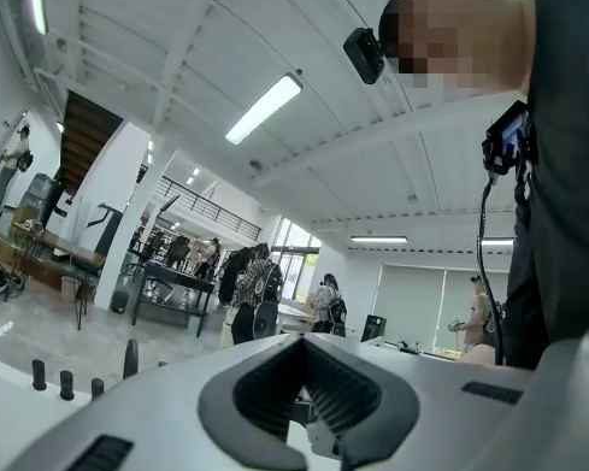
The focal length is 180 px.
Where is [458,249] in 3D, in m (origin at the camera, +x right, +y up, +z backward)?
(3.824, -0.291, -3.357)

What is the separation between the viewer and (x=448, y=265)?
3.58 m

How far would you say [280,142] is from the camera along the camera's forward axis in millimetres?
2362

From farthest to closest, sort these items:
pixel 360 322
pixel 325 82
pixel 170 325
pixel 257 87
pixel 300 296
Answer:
pixel 300 296 → pixel 360 322 → pixel 170 325 → pixel 257 87 → pixel 325 82

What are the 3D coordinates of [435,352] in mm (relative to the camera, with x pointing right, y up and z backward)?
(3365, -2766, -3160)

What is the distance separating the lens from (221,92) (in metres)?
1.76

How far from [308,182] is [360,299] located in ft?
11.69

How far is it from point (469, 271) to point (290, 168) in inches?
186.21

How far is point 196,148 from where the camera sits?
273.5 cm

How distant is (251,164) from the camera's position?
239.5 cm

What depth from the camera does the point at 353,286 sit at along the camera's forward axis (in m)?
4.99

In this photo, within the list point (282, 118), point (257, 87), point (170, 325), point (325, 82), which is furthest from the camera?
point (170, 325)

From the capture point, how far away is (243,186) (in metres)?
3.38

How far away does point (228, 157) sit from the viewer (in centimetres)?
301.6

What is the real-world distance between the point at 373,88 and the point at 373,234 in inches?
124.46

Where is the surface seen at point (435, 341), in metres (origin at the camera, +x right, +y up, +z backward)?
(3.393, -2.527, -3.275)

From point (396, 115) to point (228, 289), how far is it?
394.4 cm

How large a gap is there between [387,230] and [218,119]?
11.941ft

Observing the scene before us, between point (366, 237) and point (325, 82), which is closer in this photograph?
point (325, 82)

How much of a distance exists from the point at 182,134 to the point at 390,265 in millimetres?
5583

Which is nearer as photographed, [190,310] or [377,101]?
[377,101]

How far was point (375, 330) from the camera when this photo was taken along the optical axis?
3.79 m
